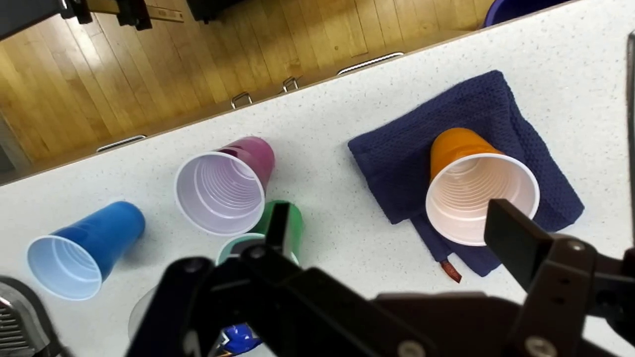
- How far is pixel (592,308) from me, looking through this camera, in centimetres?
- 11.1 cm
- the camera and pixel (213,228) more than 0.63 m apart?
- no
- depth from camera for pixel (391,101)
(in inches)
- 16.9 in
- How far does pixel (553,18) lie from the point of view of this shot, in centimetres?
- 38.0 cm
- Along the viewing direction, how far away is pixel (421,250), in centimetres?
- 49.2 cm
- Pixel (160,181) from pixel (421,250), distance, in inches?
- 14.5 in
